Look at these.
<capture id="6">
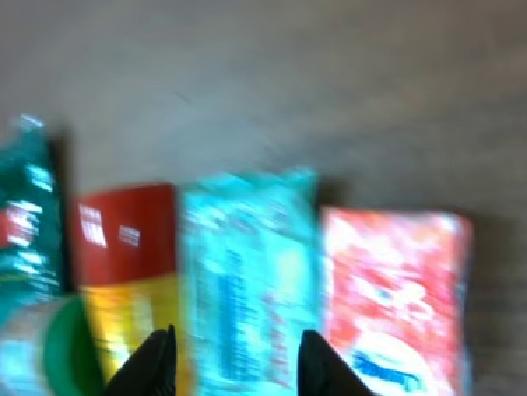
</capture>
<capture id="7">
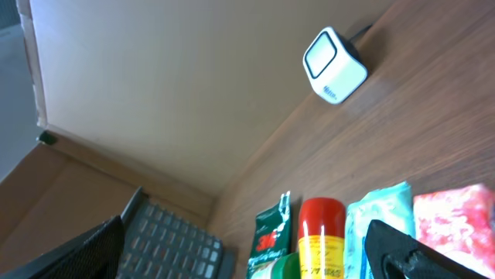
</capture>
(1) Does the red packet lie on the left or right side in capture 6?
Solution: right
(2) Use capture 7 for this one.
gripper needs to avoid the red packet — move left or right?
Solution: left
